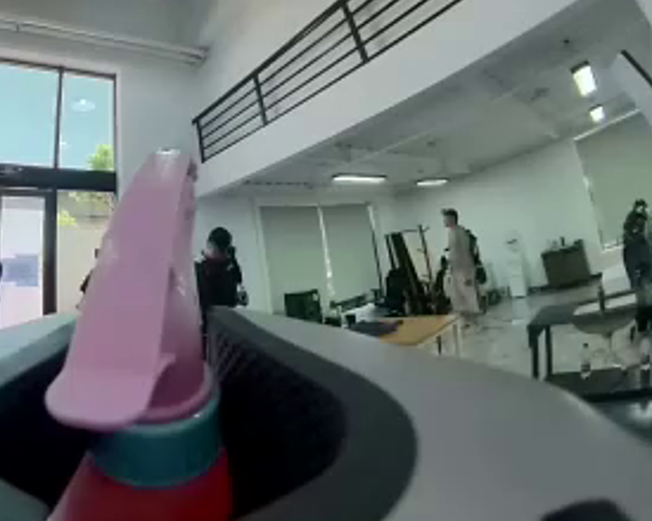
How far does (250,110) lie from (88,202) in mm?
2189

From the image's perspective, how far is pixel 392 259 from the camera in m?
7.055

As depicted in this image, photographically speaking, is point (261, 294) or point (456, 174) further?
point (456, 174)

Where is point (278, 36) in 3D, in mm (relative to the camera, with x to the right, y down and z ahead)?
(-336, -2252, 3231)

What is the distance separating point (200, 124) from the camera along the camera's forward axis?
4252 mm

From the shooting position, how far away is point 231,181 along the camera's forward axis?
380.1 cm

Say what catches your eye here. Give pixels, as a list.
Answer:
- spray bottle (131, 477)

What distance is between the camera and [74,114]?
3.282 meters

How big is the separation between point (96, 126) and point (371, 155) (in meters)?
3.399

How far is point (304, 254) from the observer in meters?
5.688

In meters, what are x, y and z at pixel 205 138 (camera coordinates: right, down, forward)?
(-1.490, -1.535, 4.261)

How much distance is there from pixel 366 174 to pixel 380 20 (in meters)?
2.198

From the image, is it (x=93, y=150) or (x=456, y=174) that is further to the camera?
(x=456, y=174)

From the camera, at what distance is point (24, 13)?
2394 millimetres

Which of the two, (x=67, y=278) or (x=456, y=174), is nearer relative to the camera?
(x=67, y=278)

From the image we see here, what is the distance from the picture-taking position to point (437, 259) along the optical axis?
6.834m

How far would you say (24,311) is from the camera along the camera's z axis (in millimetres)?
2965

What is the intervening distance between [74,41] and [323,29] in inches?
124.60
